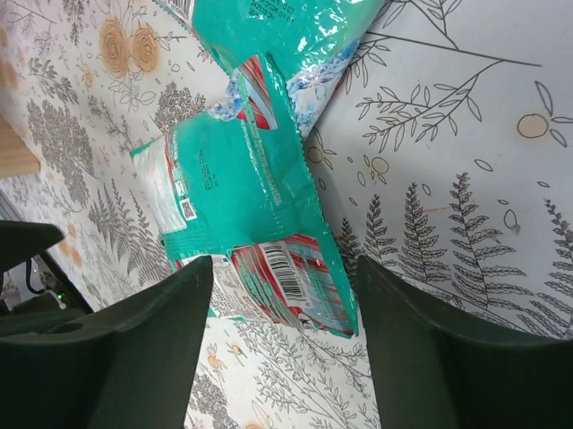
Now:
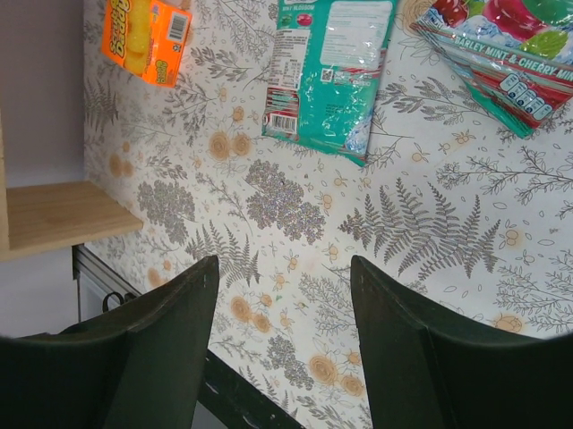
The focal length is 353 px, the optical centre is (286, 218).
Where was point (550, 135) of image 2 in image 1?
out of view
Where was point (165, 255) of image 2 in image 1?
[68, 215]
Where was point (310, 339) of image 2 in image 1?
[247, 399]
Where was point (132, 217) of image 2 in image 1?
[28, 152]
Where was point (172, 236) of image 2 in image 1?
[72, 191]
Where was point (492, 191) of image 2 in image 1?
out of view
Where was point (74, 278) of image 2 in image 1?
out of view
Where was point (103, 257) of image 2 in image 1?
[11, 198]
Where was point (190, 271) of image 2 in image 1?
on the gripper
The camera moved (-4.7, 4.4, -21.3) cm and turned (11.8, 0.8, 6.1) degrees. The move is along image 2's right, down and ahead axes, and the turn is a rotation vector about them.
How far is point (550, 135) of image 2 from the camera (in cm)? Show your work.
Same point in image 1: out of view, so can't triangulate
Depth ≈ 27.2 cm
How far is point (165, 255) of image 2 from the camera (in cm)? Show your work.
Same point in image 1: (68, 215)
Lens distortion: small
Corrected for the turn = (68, 215) rotated by (-11.8, -0.8, -6.1) degrees = (60, 313)
Shift in x = 60 - 165 = -105 px
Pixels from centre = 60 - 286 = -226 px
Depth = (focal length × move right - pixels from centre × move ahead) / shift = (353 × (-4.7) - (-226) × (-21.3)) / (-105) = (-1659.1 - 4813.8) / (-105) = -6472.9 / (-105) = 61.6 cm
